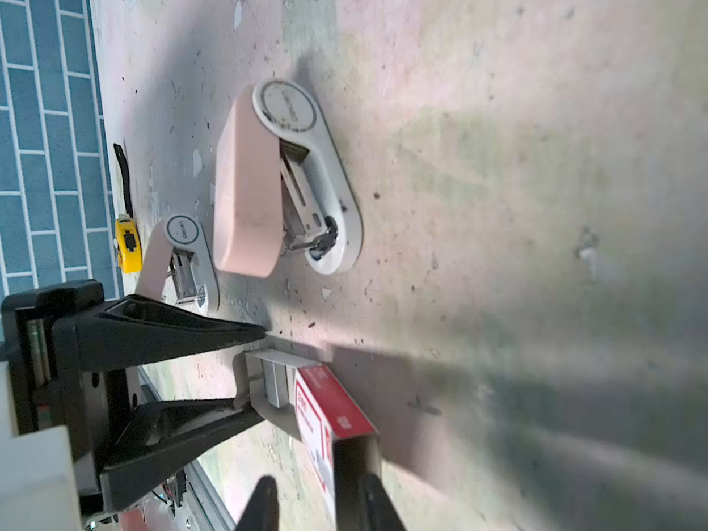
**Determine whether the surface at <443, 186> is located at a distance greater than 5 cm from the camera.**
Yes.

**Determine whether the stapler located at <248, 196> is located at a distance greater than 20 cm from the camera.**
No.

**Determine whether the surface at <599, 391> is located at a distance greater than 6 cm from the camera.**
Yes.

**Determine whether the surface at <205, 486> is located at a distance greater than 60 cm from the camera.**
No.

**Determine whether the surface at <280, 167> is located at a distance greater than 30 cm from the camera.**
No.

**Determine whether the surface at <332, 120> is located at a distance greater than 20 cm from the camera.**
No.

